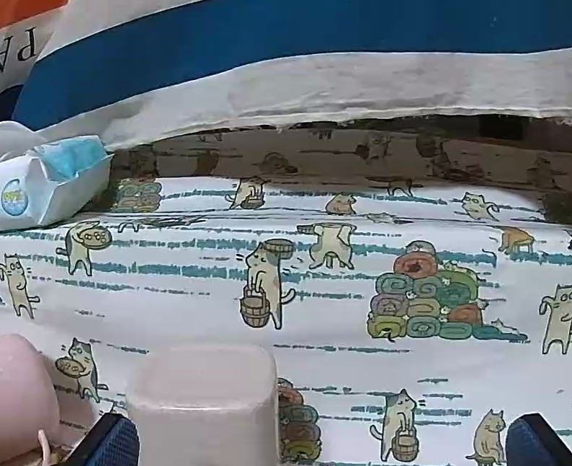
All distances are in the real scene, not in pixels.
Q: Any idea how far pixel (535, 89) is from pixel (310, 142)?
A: 210 mm.
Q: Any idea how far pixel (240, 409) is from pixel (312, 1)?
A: 253 mm.
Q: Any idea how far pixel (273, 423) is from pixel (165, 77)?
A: 281 mm.
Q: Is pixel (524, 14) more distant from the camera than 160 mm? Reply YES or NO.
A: YES.
